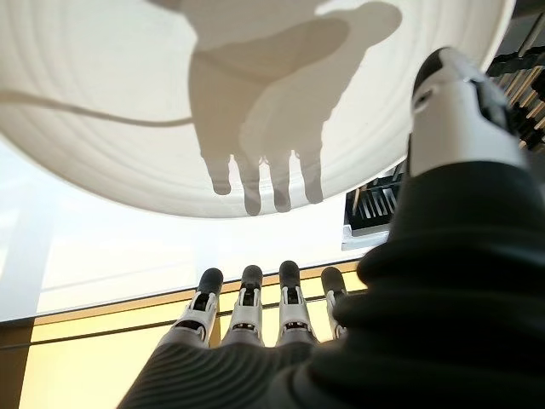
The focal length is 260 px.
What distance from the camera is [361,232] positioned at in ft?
1.327

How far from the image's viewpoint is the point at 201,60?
4.63 inches

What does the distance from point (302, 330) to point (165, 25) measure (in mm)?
129

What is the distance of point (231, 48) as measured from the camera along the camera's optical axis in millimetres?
115

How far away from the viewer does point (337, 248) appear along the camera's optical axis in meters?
0.443

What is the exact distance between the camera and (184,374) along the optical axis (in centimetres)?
6.4

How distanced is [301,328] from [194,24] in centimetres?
12.5

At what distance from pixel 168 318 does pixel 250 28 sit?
2.021ft

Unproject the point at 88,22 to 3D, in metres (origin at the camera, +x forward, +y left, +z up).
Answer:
(0.098, 0.068, 0.070)

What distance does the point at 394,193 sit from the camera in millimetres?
379

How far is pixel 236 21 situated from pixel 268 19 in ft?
0.043

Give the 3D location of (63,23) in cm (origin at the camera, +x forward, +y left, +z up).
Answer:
(9.6, 7.6, 6.9)

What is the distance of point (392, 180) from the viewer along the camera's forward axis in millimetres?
379

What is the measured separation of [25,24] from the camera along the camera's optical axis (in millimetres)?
94
